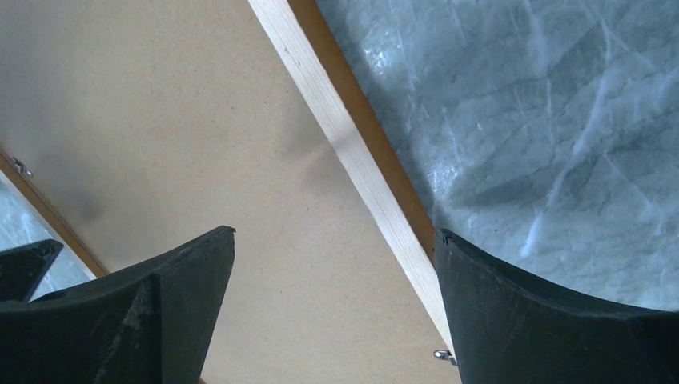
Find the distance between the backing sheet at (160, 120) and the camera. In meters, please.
About 0.207 meters from the camera.
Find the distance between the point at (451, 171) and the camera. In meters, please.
About 0.153 meters from the camera.
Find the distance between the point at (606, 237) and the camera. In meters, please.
About 0.140 meters from the camera.
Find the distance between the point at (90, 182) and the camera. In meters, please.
About 0.271 meters from the camera.
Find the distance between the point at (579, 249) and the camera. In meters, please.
About 0.147 meters from the camera.
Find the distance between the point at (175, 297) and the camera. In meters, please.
About 0.099 meters from the camera.
